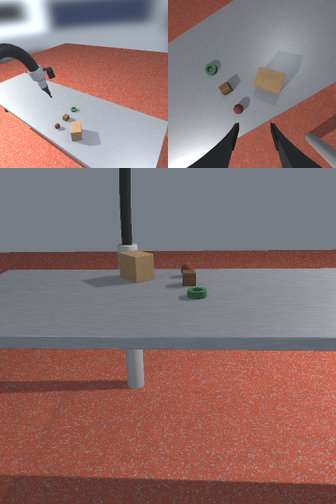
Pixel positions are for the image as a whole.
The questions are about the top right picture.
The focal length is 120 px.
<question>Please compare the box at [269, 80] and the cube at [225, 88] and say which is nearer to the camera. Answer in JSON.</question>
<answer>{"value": "box"}</answer>
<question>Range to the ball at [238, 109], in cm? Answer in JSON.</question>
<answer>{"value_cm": 44.4}</answer>
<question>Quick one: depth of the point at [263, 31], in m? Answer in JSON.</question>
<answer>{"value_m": 0.525}</answer>
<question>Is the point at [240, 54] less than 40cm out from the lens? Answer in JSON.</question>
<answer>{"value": false}</answer>
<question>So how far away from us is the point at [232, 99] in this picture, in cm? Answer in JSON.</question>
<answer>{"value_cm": 49.4}</answer>
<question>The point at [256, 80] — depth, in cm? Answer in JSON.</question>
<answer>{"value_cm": 41.0}</answer>
